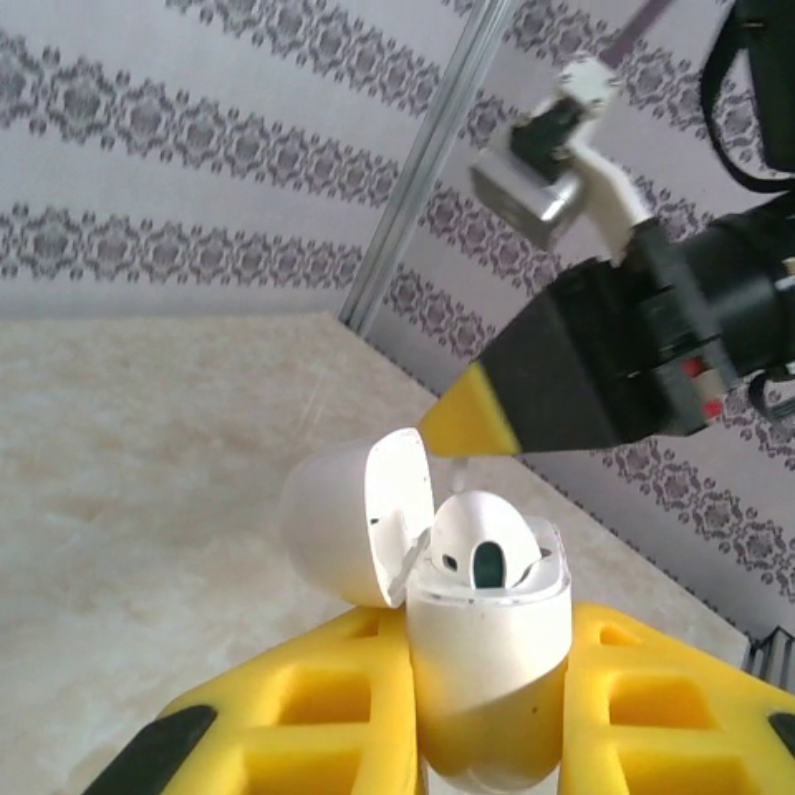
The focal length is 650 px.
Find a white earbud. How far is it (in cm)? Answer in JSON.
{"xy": [489, 555], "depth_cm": 7.6}
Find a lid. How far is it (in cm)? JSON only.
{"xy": [351, 522], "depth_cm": 7.8}
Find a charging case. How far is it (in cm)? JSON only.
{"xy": [484, 671], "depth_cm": 7.1}
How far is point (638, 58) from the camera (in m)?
0.78
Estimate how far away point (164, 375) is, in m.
0.63
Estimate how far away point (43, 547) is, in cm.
40.8
